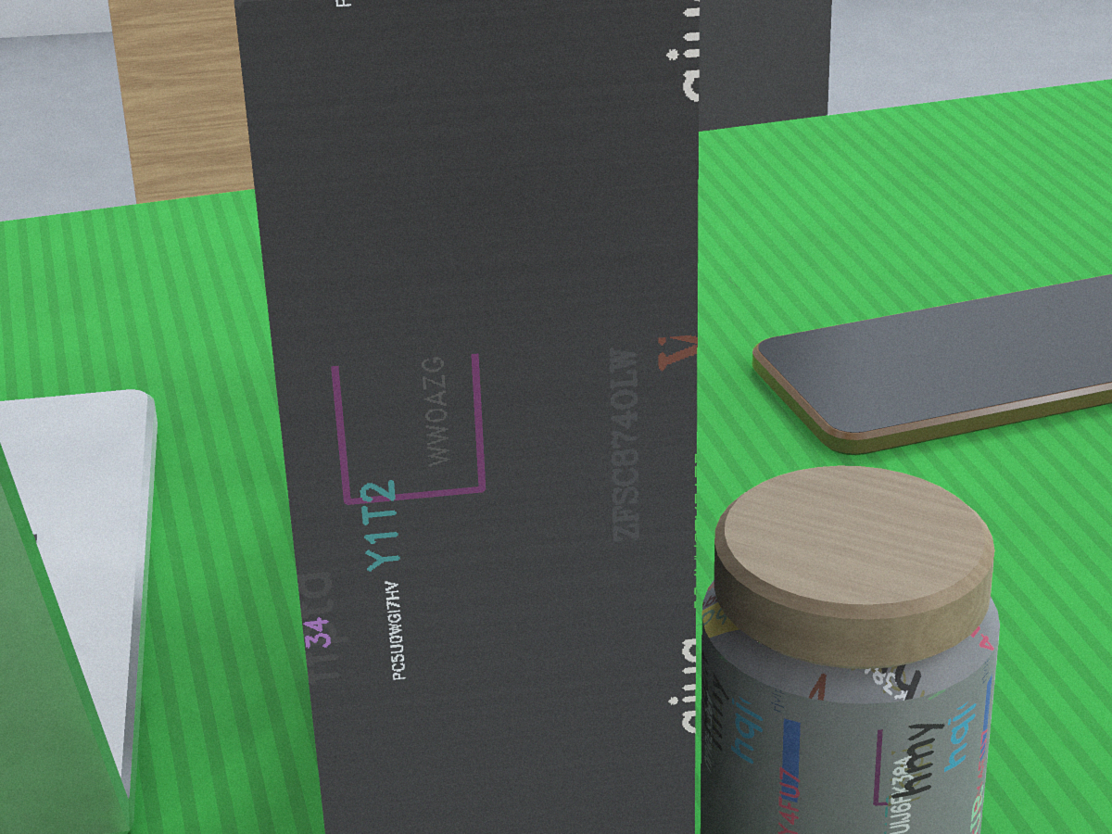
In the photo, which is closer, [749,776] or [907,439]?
[749,776]

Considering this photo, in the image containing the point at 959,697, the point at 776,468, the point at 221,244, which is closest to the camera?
the point at 959,697

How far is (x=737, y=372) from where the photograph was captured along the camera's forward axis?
0.701 m

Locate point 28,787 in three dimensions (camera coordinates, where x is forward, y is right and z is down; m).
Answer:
(0.460, -0.120, 0.084)

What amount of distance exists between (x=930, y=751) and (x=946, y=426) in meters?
0.268

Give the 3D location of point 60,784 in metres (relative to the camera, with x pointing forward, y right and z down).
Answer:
(0.461, -0.113, 0.084)

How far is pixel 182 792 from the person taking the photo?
512mm

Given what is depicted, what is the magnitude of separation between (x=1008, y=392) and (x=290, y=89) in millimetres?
462

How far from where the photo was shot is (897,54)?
3070 mm

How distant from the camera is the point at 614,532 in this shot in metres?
0.278

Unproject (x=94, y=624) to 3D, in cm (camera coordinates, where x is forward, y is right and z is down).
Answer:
(55.8, -12.7, 5.7)

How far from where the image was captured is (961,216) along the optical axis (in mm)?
811

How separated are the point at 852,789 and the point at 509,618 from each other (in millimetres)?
141

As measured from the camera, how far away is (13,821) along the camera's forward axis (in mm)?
475

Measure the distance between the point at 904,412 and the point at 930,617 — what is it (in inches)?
10.88

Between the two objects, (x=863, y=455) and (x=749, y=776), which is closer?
(x=749, y=776)

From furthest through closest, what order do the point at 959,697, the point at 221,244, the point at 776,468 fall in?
1. the point at 221,244
2. the point at 776,468
3. the point at 959,697

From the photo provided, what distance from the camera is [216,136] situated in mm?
1867

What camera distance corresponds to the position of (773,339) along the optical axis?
2.309 ft

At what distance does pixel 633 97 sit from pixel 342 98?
0.035m

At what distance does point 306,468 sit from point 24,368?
479 mm

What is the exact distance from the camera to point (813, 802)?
0.403 metres

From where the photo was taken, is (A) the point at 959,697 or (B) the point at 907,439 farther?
(B) the point at 907,439
